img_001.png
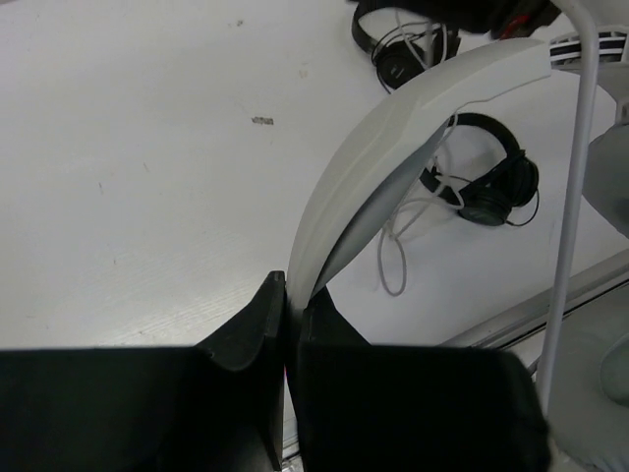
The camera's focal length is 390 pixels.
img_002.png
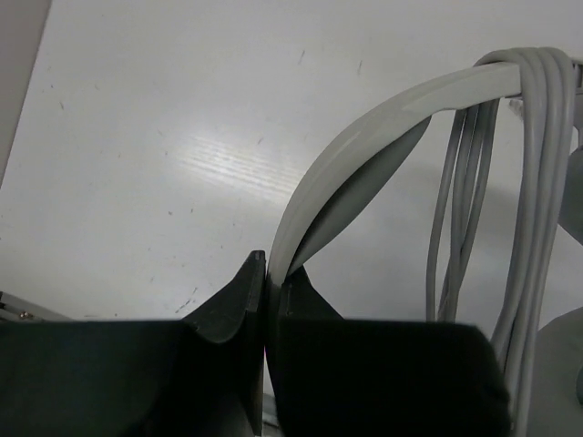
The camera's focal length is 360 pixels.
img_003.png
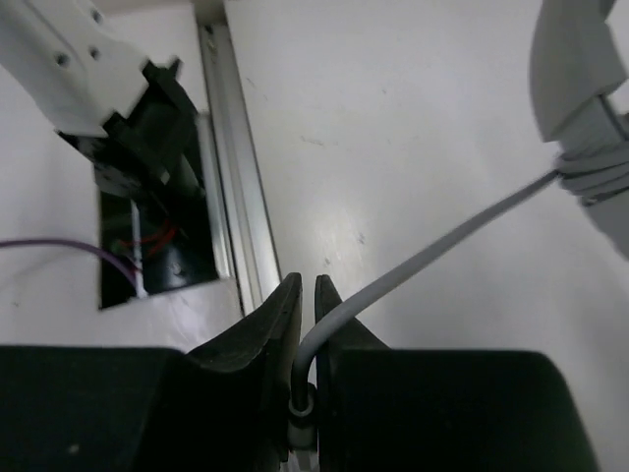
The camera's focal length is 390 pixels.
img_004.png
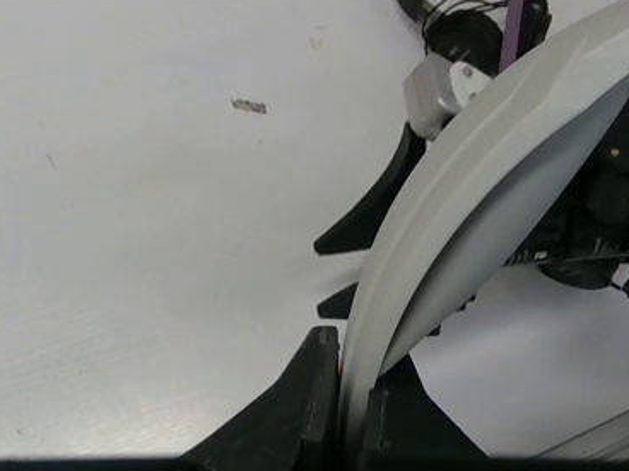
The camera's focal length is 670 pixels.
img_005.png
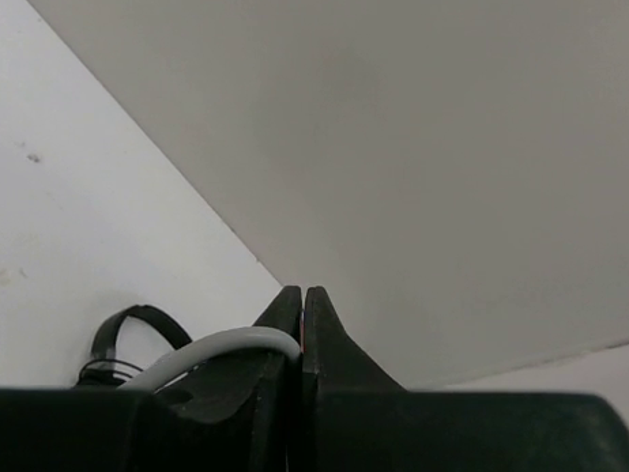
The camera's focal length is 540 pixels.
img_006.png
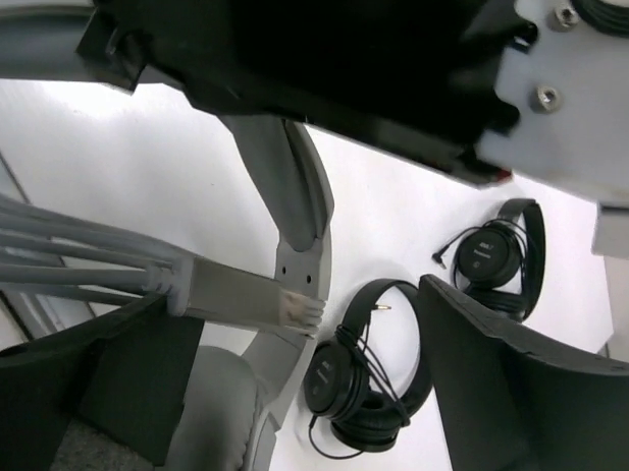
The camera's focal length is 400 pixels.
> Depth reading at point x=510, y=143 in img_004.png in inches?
~3.9 in
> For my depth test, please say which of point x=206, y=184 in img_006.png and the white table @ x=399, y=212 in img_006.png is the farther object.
The white table @ x=399, y=212 in img_006.png
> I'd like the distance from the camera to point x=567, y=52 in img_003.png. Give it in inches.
~5.3 in
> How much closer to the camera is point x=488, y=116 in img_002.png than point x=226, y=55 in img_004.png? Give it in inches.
20.1 in
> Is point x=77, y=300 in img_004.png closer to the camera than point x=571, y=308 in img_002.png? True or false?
False
